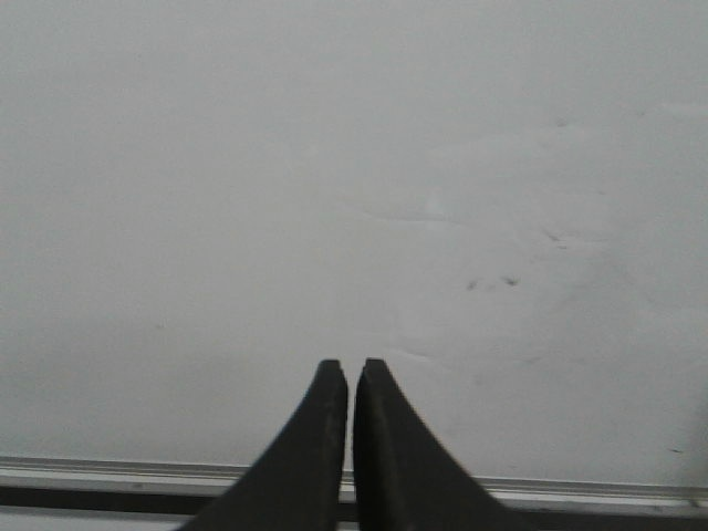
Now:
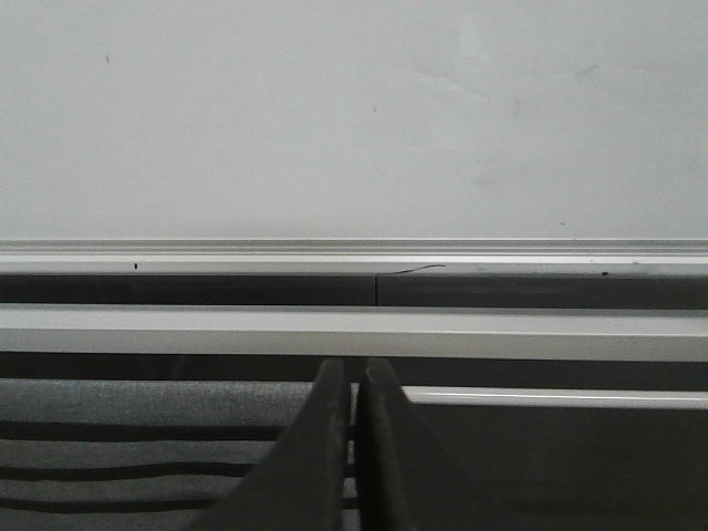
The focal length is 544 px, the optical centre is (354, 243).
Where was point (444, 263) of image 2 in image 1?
hidden
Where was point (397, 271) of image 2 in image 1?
hidden
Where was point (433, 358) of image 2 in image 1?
out of view
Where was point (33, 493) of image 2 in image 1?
out of view
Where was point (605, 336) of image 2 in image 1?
out of view
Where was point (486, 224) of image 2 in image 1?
hidden
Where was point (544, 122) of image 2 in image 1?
[496, 390]
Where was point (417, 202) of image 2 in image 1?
hidden
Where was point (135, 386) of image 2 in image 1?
out of view
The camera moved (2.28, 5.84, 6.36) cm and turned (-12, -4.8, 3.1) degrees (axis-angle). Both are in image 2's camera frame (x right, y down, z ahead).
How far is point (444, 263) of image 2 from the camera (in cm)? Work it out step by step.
In image 1: hidden, so can't triangulate
Depth: about 24.3 cm
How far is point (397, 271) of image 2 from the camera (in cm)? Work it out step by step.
In image 1: hidden, so can't triangulate
Depth: about 24.8 cm
